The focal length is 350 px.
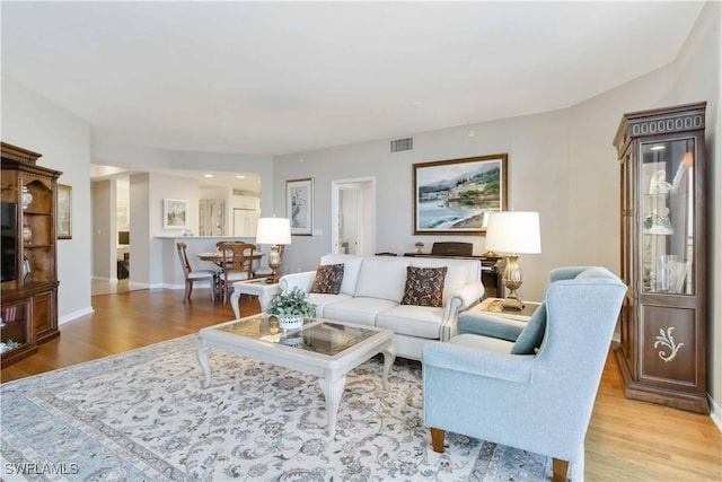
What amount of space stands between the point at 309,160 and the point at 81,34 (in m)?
4.22

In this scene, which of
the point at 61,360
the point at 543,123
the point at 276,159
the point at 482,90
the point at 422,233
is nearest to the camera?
the point at 61,360

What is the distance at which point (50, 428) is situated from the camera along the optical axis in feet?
6.85

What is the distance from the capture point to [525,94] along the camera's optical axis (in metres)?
3.93

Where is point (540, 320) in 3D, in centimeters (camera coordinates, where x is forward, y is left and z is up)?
(171, -86, -38)

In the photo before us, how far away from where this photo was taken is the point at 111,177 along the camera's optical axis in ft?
26.5

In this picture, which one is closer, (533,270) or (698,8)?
(698,8)

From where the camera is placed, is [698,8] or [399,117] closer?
[698,8]

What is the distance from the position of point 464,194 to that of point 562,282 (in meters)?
3.75

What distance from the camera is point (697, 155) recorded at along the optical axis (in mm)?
2346

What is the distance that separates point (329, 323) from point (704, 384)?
2572 millimetres

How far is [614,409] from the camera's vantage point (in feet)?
7.85

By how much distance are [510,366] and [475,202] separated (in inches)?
145

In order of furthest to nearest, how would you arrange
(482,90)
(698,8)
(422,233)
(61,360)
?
(422,233)
(482,90)
(61,360)
(698,8)

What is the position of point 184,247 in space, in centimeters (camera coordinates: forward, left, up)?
(602, 300, -11)

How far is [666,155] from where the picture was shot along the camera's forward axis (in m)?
2.52

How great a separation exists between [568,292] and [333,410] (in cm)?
137

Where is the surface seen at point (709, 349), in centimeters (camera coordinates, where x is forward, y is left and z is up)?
(236, -231, -72)

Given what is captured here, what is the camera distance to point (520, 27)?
2.64m

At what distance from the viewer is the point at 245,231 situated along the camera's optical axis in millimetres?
11031

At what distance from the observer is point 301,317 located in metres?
2.67

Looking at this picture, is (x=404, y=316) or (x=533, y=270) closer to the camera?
(x=404, y=316)

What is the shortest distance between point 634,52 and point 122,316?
6.47m
